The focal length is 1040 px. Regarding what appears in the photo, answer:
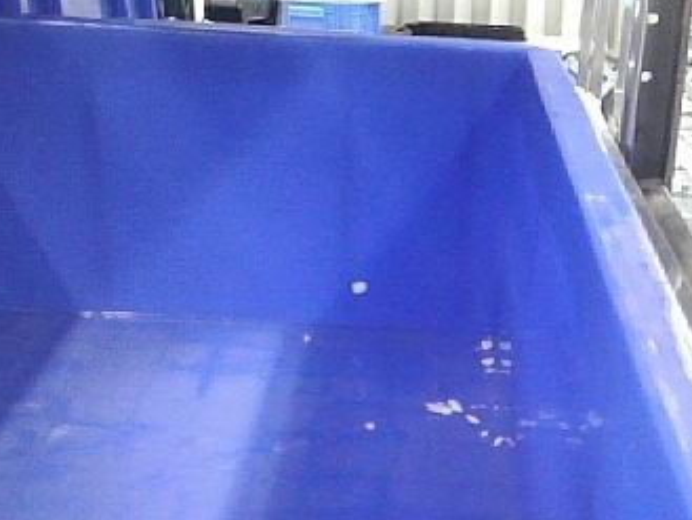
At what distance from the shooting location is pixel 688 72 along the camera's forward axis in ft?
2.89

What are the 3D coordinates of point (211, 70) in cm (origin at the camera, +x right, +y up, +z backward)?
(-6.8, 9.7, -55.3)

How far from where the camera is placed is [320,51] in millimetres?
545

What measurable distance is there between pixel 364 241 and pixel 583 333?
0.903 ft

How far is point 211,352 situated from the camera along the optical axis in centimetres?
56.6

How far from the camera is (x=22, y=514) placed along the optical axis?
44.3 cm

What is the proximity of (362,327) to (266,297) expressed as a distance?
57 mm

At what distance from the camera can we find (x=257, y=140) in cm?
56.4

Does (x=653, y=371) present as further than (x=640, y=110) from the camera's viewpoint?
No

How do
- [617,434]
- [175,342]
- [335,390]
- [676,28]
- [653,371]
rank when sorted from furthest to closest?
[676,28]
[175,342]
[335,390]
[617,434]
[653,371]

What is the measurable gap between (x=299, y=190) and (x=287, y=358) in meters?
0.09

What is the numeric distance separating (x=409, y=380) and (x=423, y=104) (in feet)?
0.47

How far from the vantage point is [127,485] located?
461 mm

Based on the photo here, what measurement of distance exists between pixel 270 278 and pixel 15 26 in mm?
181

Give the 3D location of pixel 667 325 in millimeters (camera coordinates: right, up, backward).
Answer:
(79, -16, -252)

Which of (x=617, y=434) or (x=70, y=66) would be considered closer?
(x=617, y=434)

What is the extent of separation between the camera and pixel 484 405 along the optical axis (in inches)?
20.37

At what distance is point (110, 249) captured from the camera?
59.4cm

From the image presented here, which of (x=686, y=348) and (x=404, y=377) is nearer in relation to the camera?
(x=686, y=348)

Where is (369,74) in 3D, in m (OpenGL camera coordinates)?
(0.012, 0.095, -0.546)

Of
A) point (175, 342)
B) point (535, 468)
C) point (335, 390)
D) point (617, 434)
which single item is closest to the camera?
point (617, 434)

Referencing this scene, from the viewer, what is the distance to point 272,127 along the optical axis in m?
0.56

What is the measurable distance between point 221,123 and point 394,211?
10.2cm
